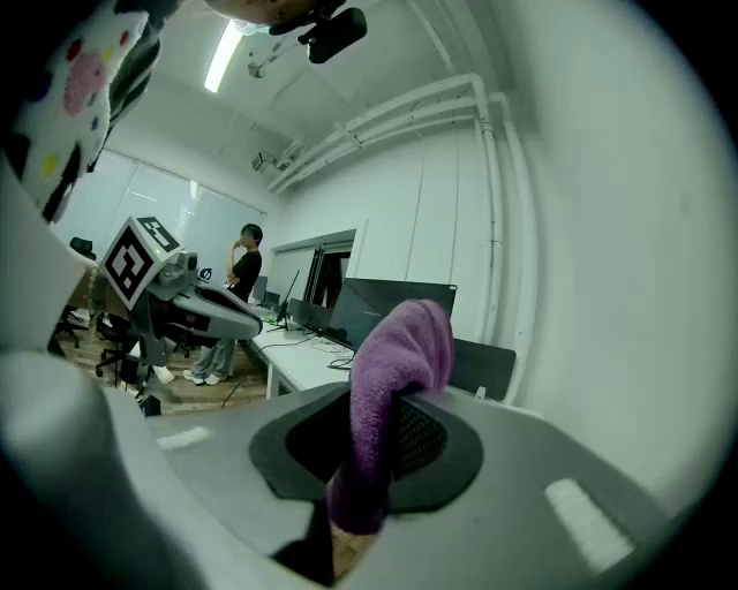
Which of these two is further from the camera: point (276, 188), point (382, 258)?
Answer:
Point (276, 188) is more distant.
Say whether point (324, 271) is located less than 1 meter from the camera that shot this.
Answer:
no
depth of point (388, 234)
Answer:
I'd estimate 1.39 meters.
Give the depth of point (317, 393) relative to the camera.
Answer:
The depth is 0.09 meters.
